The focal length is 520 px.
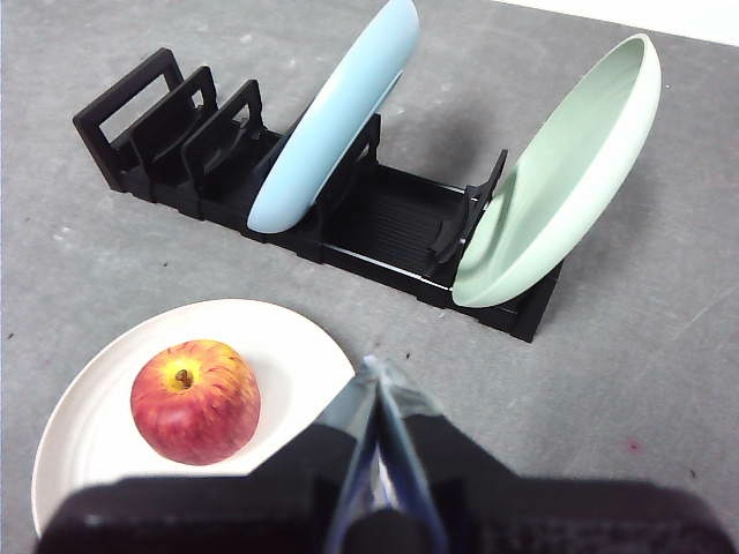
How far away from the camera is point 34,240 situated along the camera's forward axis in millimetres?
448

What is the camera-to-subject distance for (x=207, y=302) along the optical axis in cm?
38.0

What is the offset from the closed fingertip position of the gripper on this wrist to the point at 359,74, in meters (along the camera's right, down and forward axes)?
(-0.010, -0.138, 0.156)

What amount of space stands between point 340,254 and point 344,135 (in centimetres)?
12.7

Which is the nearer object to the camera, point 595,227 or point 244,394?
point 244,394

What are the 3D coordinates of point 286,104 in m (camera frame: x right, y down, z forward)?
(-0.098, -0.183, 0.558)

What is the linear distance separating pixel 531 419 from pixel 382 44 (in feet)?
0.840

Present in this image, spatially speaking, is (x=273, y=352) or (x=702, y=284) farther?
(x=702, y=284)

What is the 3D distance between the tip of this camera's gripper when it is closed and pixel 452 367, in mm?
250

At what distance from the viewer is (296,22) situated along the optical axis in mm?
657

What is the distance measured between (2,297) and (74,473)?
0.579 ft

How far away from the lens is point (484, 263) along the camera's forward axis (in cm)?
40.7

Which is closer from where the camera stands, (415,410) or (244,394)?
(415,410)

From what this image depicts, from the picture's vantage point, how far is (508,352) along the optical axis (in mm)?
381

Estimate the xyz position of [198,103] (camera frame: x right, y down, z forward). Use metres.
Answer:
(-0.182, -0.174, 0.527)

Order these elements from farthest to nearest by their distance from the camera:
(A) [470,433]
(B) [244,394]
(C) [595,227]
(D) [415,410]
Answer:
1. (C) [595,227]
2. (A) [470,433]
3. (B) [244,394]
4. (D) [415,410]

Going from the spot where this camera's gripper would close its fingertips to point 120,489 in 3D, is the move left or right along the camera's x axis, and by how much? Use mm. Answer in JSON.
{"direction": "left", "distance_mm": 27}

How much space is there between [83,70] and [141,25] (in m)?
0.105

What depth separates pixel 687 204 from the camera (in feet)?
1.521

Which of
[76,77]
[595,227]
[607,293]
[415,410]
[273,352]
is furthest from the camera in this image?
[76,77]

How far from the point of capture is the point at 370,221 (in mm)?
453

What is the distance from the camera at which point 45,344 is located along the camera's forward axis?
38.9 cm

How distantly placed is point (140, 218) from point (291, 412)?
23.5 cm

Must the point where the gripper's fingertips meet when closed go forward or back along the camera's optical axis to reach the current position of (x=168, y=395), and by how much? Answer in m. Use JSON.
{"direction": "forward", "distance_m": 0.157}

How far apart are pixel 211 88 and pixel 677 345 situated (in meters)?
0.448

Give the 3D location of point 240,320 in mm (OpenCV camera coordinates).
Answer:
(-101, 33, 380)

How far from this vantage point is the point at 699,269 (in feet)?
1.382
